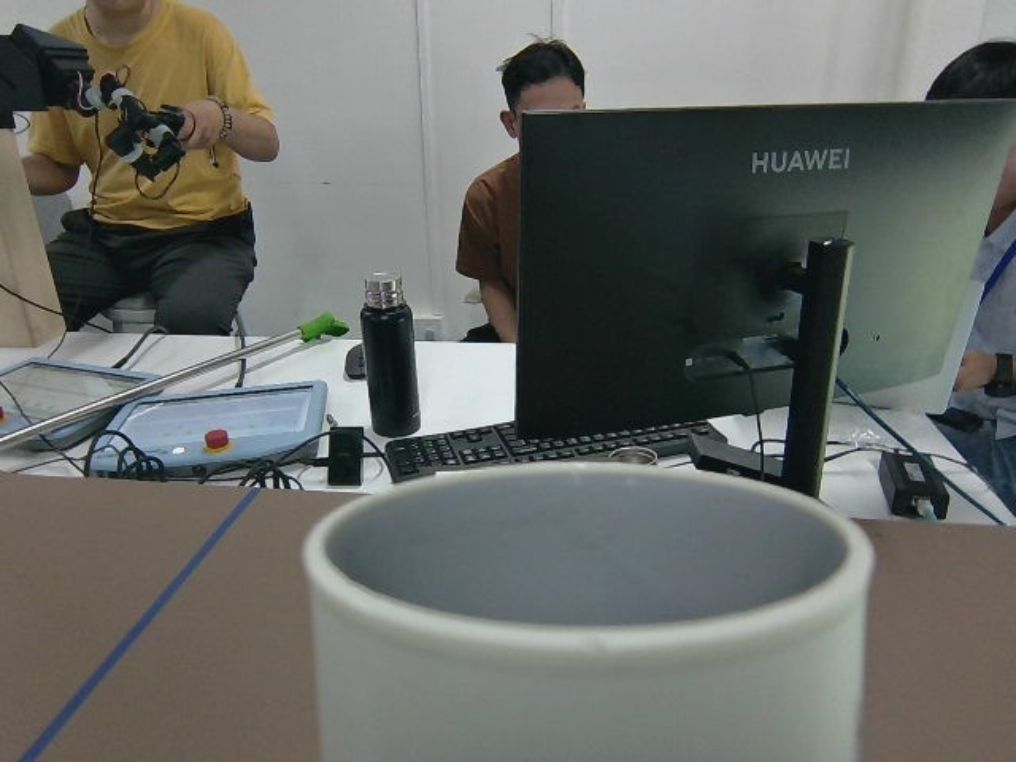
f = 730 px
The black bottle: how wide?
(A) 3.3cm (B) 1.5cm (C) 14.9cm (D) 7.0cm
(D)
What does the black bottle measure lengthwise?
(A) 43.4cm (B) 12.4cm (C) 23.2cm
(C)
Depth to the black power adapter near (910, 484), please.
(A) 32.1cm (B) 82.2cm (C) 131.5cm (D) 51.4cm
(B)
